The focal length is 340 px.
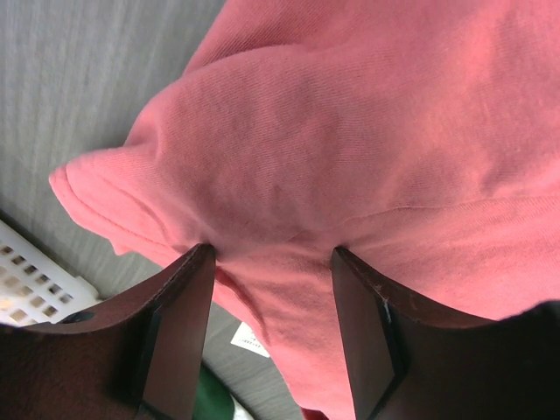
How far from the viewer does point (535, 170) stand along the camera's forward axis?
10.2 centimetres

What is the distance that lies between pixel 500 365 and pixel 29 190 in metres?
0.270

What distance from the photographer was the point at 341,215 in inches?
5.07

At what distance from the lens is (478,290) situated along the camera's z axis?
0.137 metres

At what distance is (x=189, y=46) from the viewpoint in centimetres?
12.7

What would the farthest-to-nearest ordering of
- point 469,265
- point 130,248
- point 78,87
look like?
1. point 130,248
2. point 78,87
3. point 469,265

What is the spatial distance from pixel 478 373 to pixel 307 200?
8.4 cm

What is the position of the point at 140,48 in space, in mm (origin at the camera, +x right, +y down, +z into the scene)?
(-56, -65, 136)

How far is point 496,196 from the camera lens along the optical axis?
112 mm

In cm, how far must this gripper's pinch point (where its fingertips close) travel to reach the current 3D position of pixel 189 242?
4.0

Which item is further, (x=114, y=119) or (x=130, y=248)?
(x=130, y=248)

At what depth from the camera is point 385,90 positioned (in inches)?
4.05

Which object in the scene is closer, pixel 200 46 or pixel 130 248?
pixel 200 46

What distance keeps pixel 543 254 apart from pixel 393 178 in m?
0.061

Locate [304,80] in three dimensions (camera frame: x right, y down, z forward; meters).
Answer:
(0.007, -0.041, 0.106)

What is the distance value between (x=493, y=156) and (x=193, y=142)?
0.327 feet

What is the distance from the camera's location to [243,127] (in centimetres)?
11.8

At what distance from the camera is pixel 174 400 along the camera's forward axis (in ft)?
0.303

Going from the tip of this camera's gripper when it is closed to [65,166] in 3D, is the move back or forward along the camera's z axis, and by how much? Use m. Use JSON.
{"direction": "forward", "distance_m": 0.022}

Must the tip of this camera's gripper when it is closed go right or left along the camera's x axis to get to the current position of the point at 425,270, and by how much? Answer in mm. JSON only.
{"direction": "right", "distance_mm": 62}

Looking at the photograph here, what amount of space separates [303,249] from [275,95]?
0.066 meters

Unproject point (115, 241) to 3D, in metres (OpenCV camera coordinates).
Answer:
(-0.089, 0.016, 0.185)

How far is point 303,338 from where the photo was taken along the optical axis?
17.2cm

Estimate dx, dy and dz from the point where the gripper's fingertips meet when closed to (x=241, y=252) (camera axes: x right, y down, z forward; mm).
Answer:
(-14, -1, 1)

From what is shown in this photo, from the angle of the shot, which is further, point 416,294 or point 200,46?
point 200,46

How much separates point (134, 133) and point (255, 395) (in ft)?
0.697

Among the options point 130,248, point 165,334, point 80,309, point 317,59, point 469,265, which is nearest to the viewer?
point 165,334
